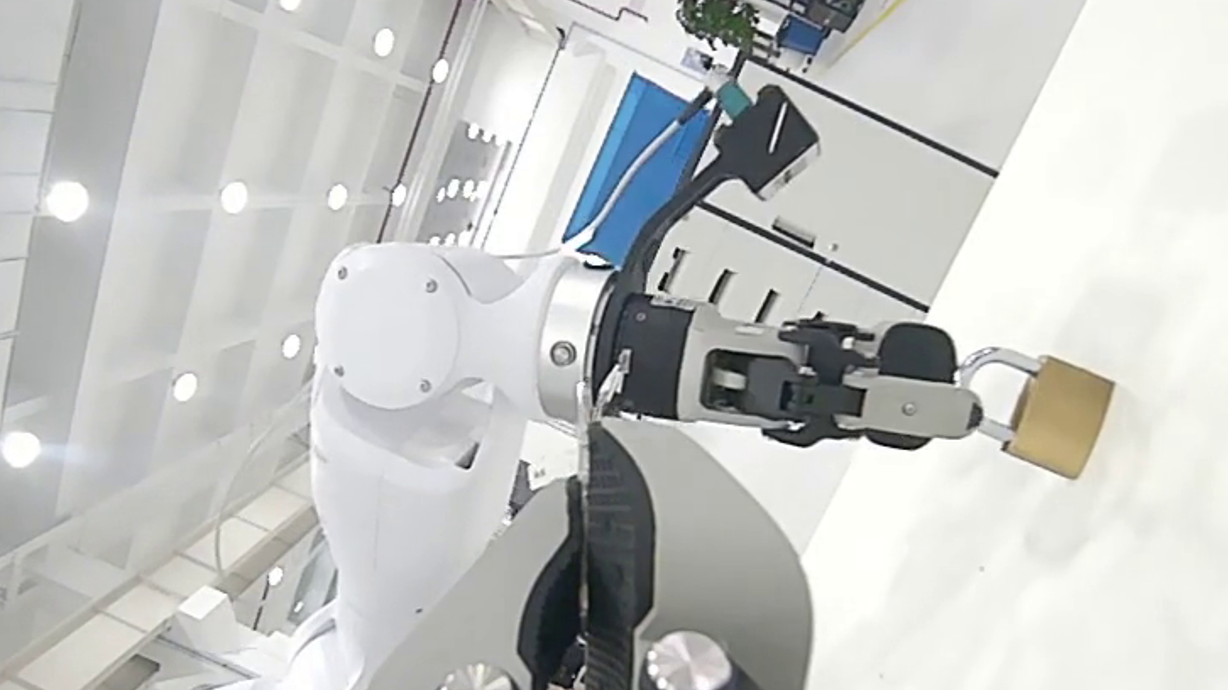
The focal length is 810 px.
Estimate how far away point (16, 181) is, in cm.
337.4
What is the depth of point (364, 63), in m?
5.376
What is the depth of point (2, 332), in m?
3.643
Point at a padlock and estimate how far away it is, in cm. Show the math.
Position in the image: (1061, 406)
Edges: (1008, 452), (1047, 357)
Apparent span = sqrt((1047 - 1008)**2 + (452 - 357)**2) = 103 px
Physical span ~ 4.3 cm
Distance = focal length * physical span / apparent span = 810 * 4.3 / 103 = 33.8 cm
